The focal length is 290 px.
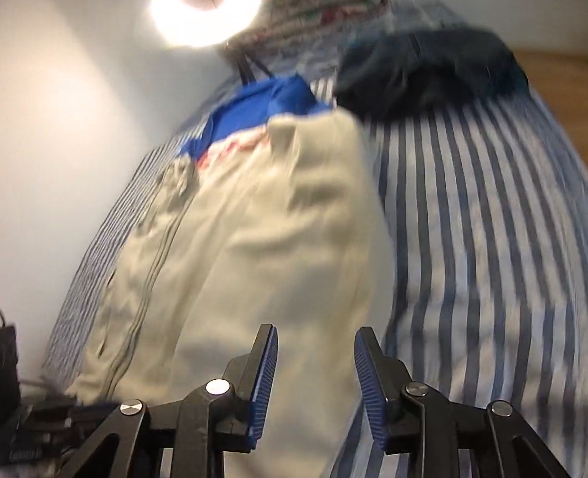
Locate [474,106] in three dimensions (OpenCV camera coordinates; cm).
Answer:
(24.9, -19.0, 32.3)

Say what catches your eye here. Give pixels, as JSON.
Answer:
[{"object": "beige zip jacket", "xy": [260, 235]}]

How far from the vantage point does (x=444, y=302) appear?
0.21m

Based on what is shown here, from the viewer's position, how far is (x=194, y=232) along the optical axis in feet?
1.29

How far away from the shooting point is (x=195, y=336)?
0.28 m

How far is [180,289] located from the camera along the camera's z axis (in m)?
0.34

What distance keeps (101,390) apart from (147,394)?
94mm

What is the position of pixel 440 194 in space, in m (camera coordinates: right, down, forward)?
(0.151, -0.048, 0.274)

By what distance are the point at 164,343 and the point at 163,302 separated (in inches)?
2.26

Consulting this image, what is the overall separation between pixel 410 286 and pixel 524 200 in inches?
5.86

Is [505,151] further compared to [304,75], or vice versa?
[304,75]

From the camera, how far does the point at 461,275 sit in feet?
0.72

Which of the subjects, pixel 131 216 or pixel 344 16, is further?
pixel 344 16

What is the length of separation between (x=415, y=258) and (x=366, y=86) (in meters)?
0.27

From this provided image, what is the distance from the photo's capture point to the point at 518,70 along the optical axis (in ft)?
0.88

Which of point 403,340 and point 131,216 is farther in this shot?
point 131,216

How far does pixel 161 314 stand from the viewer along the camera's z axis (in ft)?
1.07

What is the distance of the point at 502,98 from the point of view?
12.13 inches
